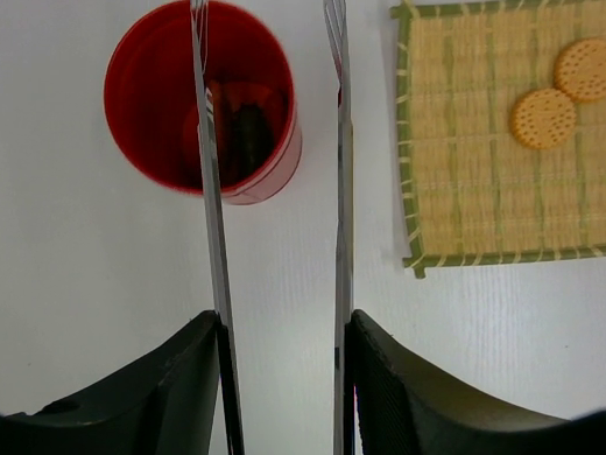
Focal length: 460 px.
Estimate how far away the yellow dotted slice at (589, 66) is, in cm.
35.0
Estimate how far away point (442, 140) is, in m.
0.376
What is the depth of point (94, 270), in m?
0.415
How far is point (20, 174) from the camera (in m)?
0.412
